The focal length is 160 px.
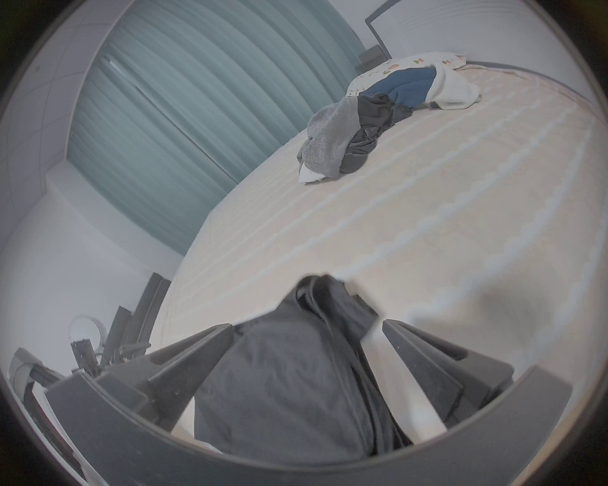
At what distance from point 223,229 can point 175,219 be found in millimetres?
1729

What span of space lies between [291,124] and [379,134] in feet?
4.04

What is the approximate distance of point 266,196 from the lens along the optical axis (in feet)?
1.79

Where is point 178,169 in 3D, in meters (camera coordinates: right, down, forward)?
(-1.314, -0.772, 1.375)

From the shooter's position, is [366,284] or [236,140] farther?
[236,140]

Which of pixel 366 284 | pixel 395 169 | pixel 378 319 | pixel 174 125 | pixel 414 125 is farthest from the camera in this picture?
pixel 174 125

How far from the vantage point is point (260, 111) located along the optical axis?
3.733ft

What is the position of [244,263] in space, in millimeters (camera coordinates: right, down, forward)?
(-135, 46, 359)

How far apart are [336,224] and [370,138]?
239 mm

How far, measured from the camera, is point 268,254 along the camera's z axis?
0.32 meters

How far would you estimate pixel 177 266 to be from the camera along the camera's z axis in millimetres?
2104

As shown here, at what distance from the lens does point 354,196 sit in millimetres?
257

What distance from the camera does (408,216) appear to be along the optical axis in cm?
17.4

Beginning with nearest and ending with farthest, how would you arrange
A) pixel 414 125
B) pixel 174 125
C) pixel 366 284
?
pixel 366 284
pixel 414 125
pixel 174 125

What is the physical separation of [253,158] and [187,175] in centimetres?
75.8

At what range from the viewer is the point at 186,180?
146.7cm

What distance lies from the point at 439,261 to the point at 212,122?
1751 millimetres

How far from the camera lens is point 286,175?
0.55 metres

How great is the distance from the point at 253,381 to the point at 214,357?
0.13m

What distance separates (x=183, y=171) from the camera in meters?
1.39

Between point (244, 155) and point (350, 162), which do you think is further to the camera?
point (244, 155)

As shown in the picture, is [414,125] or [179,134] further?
[179,134]

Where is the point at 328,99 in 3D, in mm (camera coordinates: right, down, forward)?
(204, -1211, 1106)
